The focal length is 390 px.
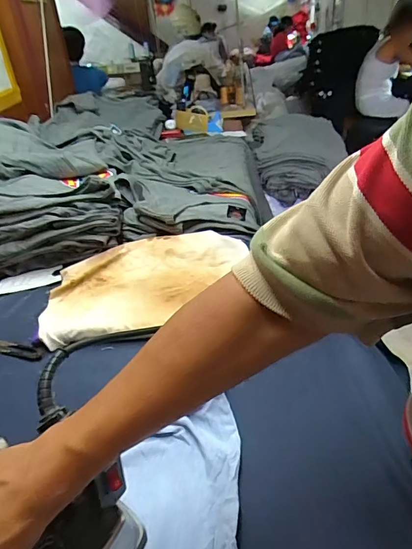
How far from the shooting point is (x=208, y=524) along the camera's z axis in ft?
1.226

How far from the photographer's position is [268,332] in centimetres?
27.3

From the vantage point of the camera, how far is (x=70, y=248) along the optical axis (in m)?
0.772

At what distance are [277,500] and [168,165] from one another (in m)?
0.935

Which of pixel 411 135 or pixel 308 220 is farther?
pixel 308 220

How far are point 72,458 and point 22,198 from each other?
65.6cm

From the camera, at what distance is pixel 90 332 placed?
1.956ft

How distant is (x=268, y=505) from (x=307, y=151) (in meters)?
1.356

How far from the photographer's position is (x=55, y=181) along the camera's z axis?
0.939m

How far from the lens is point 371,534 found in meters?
0.380

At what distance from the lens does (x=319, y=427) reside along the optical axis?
0.465 metres

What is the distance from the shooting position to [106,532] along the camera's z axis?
13.42 inches

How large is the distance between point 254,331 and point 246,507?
0.229 meters

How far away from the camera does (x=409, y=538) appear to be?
1.229ft

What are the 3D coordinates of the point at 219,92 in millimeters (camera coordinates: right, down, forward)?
(93, -1210, 2601)

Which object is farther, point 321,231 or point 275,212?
point 275,212

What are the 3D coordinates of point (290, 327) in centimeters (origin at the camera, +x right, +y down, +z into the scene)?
(5.9, 3.7, 27.3)

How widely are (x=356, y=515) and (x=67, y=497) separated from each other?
29.6 centimetres

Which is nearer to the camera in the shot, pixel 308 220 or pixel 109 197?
pixel 308 220

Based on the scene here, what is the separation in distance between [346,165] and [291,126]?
4.933 feet

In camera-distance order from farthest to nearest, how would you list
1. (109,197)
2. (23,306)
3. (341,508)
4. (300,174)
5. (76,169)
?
(300,174) → (76,169) → (109,197) → (23,306) → (341,508)

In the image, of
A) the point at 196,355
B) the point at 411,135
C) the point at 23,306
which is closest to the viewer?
the point at 411,135

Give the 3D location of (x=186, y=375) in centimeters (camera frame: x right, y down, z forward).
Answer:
(-1.3, 6.9, 26.7)
